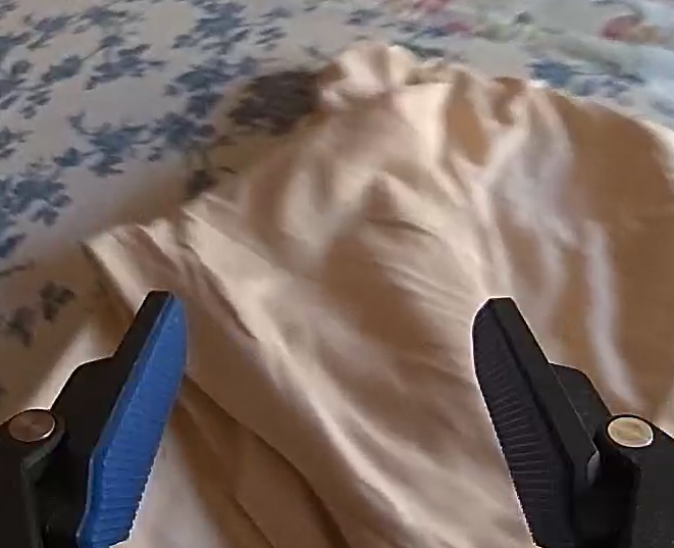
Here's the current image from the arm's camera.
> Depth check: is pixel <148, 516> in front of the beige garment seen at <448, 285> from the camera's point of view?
Yes.
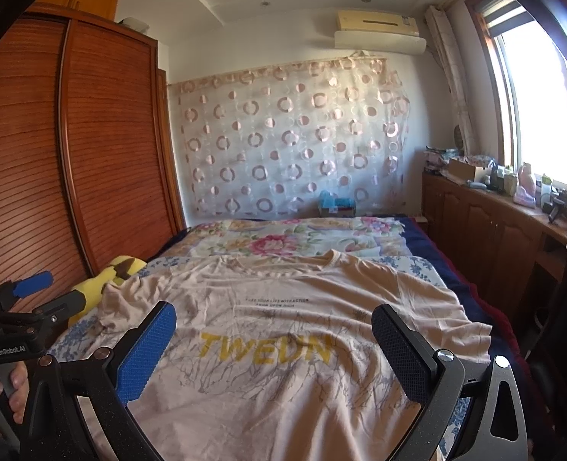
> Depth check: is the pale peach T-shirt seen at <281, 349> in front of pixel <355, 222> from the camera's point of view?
Yes.
